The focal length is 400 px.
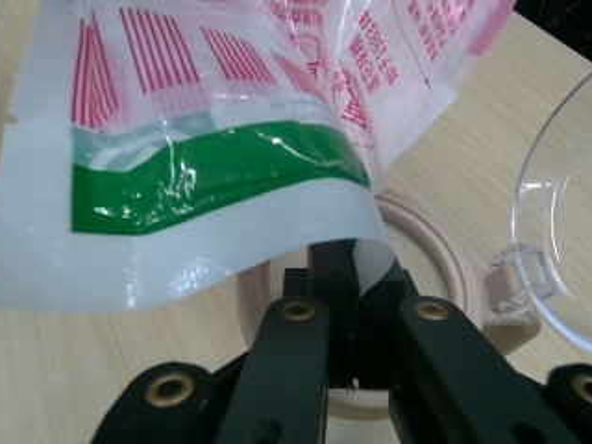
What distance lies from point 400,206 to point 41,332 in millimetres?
178

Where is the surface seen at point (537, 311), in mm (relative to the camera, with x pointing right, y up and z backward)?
(79, -29, -129)

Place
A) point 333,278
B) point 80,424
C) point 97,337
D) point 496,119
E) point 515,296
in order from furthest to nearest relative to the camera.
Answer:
point 496,119
point 97,337
point 80,424
point 515,296
point 333,278

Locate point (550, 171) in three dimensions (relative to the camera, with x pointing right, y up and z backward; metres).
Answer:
(0.079, 0.016, -0.122)

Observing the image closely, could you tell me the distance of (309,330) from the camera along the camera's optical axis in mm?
68

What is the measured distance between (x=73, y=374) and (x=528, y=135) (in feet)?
1.193

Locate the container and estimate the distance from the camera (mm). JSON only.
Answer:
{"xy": [459, 269], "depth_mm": 134}

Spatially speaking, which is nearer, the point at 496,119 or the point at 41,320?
the point at 41,320

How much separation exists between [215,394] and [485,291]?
0.342 feet

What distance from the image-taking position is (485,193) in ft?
0.944

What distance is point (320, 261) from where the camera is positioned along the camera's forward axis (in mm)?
84

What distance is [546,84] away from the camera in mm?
387

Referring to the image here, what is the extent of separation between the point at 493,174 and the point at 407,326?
27.0 cm

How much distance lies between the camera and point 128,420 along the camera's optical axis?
0.174 feet

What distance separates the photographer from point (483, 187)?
0.290 m

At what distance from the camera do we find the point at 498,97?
36.2 cm

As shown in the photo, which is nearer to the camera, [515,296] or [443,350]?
[443,350]

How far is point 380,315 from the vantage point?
3.16 inches
